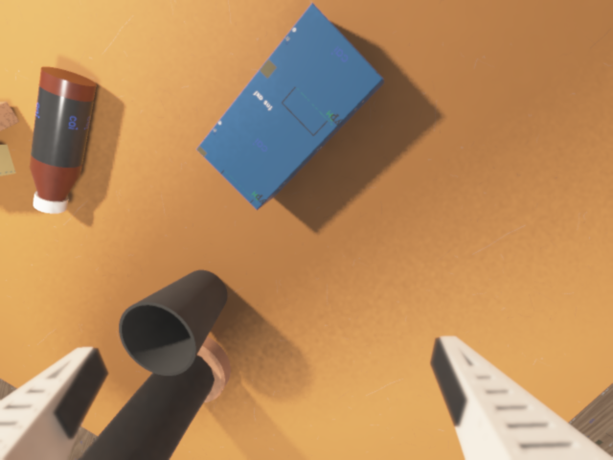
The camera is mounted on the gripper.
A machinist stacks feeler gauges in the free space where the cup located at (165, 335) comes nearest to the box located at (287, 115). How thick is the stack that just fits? roughly 4.2 in
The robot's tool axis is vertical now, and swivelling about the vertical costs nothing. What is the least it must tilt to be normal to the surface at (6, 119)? roughly 90 degrees
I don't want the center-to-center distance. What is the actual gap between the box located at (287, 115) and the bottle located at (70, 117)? roughly 5.1 in
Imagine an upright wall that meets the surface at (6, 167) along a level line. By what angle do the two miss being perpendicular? roughly 90 degrees
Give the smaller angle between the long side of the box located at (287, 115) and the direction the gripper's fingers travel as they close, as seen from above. roughly 45 degrees
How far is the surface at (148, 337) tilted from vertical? roughly 7 degrees
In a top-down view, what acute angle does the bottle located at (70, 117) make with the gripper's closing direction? roughly 65 degrees
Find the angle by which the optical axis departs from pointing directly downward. roughly 22 degrees
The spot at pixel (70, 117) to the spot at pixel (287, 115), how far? roughly 8.5 in
